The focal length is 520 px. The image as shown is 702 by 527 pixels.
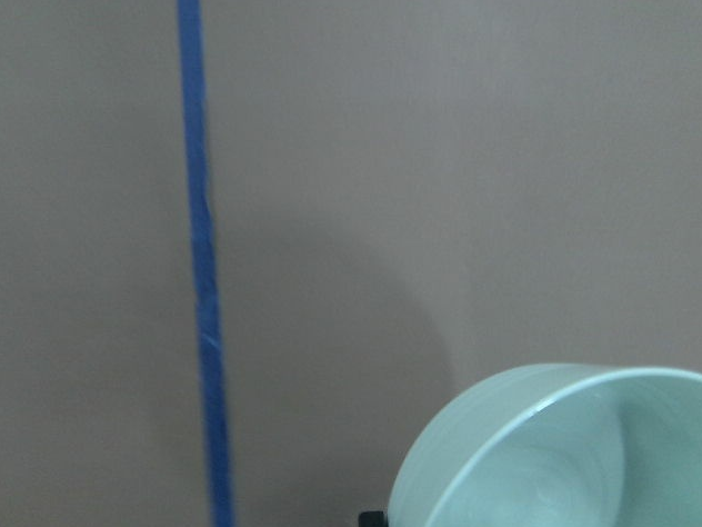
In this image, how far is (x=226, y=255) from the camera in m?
0.223

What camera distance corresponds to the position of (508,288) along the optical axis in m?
0.244

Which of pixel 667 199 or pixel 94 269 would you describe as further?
pixel 667 199

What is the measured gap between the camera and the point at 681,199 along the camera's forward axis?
261mm

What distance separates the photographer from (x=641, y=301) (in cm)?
25.5

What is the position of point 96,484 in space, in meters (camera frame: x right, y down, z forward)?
(-0.105, 0.091, 0.211)

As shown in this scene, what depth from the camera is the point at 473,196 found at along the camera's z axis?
242 mm

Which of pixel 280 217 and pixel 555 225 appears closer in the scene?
pixel 280 217

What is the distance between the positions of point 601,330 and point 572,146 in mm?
91

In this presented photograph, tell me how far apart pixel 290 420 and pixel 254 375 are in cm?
2.5

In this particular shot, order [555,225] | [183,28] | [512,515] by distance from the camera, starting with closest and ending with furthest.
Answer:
[512,515], [183,28], [555,225]

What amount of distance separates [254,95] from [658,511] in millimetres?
227

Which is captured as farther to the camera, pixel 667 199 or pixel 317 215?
pixel 667 199

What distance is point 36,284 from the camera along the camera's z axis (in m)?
0.210

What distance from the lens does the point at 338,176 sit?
0.761 ft

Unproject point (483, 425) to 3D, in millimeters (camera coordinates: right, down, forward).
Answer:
(39, 47, 151)

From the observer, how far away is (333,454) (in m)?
0.227

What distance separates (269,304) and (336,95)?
9.8 centimetres

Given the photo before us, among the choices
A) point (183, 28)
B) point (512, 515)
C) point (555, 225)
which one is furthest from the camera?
point (555, 225)

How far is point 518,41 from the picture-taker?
0.247 meters

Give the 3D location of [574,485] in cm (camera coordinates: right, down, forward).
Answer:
(8.5, 8.4, 19.5)

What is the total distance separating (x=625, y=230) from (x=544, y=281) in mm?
50

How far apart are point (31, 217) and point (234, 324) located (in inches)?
3.65
